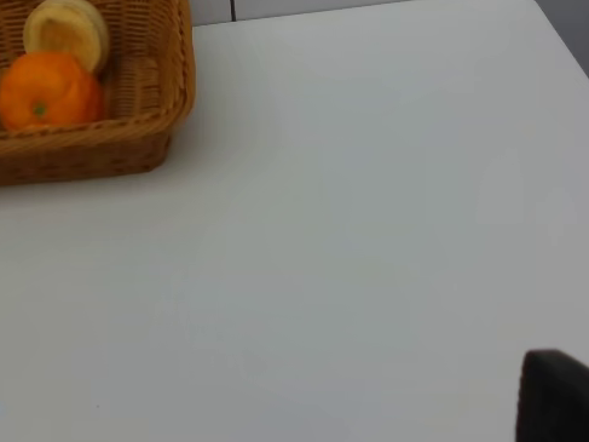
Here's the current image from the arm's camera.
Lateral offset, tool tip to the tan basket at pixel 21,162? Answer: 14.3 centimetres to the left
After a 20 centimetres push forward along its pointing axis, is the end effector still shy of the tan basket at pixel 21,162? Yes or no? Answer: yes
